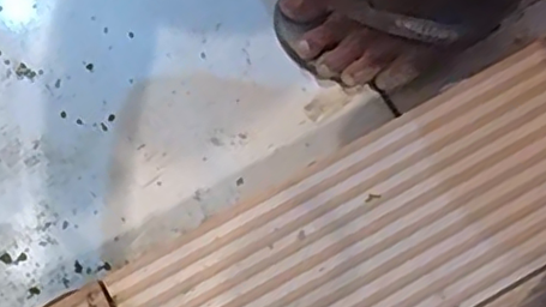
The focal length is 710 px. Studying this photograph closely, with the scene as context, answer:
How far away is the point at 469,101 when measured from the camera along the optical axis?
398mm

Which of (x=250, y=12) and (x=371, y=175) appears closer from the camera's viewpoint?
(x=371, y=175)

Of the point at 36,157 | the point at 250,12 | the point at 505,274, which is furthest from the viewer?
the point at 250,12

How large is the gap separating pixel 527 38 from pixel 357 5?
0.534 feet

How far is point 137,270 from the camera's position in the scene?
1.147ft

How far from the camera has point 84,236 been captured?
1.761 feet

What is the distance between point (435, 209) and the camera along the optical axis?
381 mm

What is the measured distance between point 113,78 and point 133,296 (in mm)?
269

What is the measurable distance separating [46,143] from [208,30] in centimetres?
16.5

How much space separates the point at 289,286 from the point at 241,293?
24 millimetres

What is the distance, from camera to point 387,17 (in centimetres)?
57.9

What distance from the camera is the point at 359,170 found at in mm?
379

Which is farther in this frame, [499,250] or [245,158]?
[245,158]

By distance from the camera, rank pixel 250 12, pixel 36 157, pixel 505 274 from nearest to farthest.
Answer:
pixel 505 274 → pixel 36 157 → pixel 250 12

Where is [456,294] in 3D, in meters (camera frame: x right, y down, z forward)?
(0.089, 0.070, 0.372)

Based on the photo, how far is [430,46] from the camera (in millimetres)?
584

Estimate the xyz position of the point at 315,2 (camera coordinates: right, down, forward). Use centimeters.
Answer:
(3.2, -12.1, 58.1)

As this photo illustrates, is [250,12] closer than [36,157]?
No

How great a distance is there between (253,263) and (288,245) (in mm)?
20

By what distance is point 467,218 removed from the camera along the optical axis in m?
0.382

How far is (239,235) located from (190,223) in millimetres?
196

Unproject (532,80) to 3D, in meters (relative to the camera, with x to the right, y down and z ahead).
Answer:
(0.136, -0.039, 0.406)

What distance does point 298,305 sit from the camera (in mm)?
358
